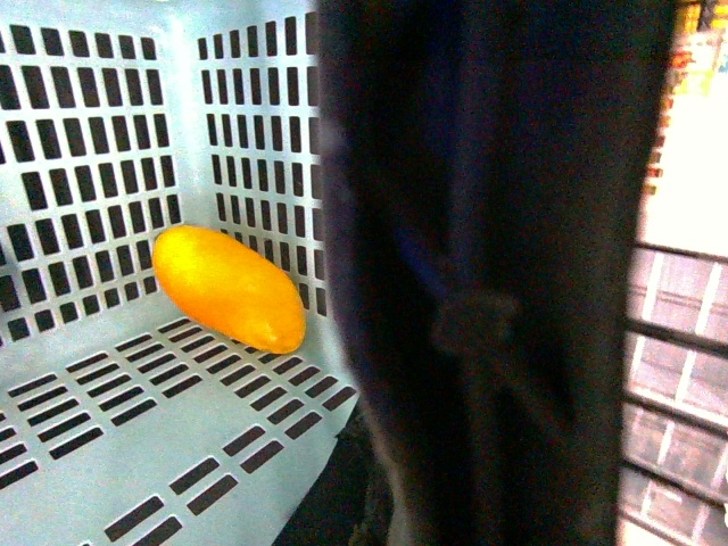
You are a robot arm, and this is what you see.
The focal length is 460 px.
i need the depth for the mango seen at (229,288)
29.2 centimetres
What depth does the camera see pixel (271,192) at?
29.0 centimetres
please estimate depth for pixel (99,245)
28.9 centimetres
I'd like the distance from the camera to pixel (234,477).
21.5 centimetres
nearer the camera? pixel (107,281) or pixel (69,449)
pixel (69,449)
